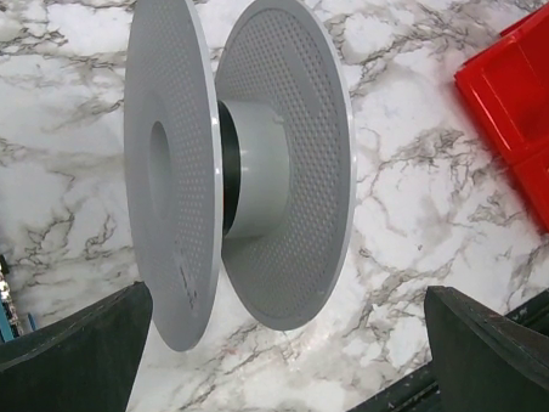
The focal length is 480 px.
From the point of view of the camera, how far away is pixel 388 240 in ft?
1.498

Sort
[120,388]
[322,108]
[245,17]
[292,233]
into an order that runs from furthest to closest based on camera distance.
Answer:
[245,17] > [292,233] > [322,108] > [120,388]

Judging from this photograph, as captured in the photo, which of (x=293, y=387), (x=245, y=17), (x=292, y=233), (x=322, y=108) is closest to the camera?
(x=322, y=108)

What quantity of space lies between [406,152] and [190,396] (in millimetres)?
314

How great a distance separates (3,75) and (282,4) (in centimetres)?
21.1

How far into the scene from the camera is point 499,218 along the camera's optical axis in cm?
53.2

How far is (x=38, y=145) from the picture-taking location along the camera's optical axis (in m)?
0.346

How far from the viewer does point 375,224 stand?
45.5cm

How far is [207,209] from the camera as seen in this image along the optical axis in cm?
19.4

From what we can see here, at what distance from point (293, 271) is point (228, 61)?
0.155 metres

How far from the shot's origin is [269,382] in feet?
1.235

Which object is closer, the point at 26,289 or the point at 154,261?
the point at 154,261

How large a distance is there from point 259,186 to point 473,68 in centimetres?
35.5

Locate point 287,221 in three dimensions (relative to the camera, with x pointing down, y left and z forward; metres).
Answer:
(0.009, -0.007, 0.268)

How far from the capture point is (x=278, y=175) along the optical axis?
26.0 cm

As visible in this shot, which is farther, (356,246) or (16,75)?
(356,246)

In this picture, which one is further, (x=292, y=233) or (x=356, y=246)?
(x=356, y=246)

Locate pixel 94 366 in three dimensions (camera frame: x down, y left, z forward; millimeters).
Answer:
(38, 43, 114)

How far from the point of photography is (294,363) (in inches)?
15.31

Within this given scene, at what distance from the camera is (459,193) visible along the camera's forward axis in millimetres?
511

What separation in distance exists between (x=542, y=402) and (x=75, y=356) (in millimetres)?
95

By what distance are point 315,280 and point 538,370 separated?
167 mm

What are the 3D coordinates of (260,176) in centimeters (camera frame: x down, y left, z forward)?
(-1.5, 0.7, 25.6)
